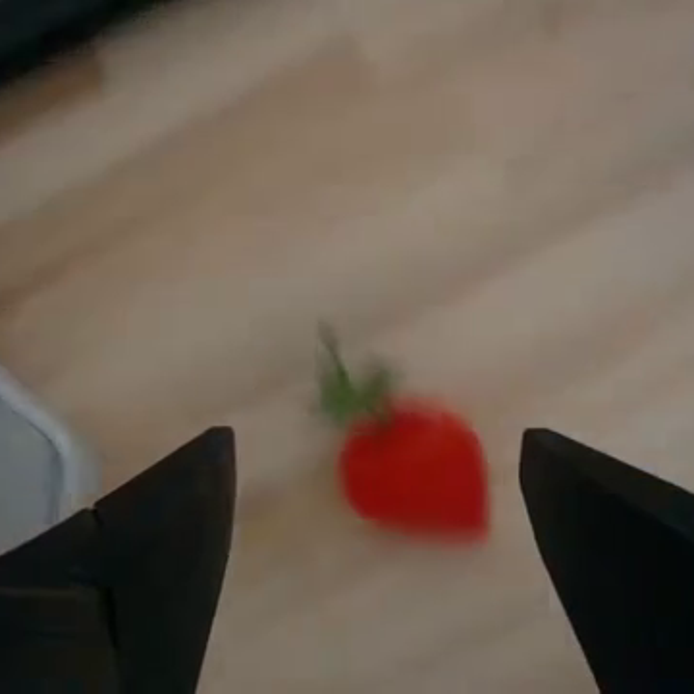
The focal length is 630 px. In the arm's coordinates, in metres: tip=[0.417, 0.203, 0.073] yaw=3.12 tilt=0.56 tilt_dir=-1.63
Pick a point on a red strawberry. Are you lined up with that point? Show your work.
Red strawberry: at (415, 469)
Where the gripper would land: (359, 468)
Gap right in the image ≈ 0.014 m
Gap up in the image ≈ -0.001 m
Image right, in the arm's axes = (cos(yaw), sin(yaw)) = (cos(3.12), sin(3.12)) = (-1.000, 0.022)
Image up, in the arm's axes = (-sin(yaw), cos(yaw)) = (-0.022, -1.000)
Move = gap right · image right + gap up · image up = 0.014 · (-1.000, 0.022) + (-0.001) · (-0.022, -1.000) = (-0.014, 0.001) m
Goal = tip + move = (0.417, 0.203) + (-0.014, 0.001) = (0.403, 0.204) m
Length of the move = √((-0.014)² + 0.001²) = 0.014 m
Lined up (within 0.02 m)? 0.014 < 0.02, so yes
